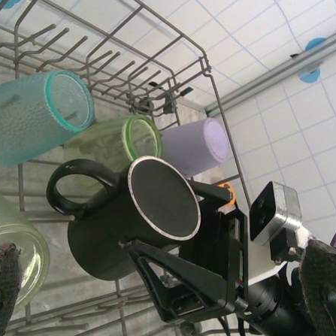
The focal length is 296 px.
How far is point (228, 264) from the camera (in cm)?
22.5
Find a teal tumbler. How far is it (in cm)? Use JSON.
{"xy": [31, 118], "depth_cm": 23.4}
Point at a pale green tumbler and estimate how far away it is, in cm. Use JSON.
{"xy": [113, 141], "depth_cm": 30.8}
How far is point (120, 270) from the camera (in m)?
0.250
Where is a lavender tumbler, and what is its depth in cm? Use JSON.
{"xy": [197, 144], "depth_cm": 35.8}
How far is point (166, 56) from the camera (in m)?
0.610
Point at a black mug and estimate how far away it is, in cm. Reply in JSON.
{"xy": [136, 215], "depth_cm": 21.5}
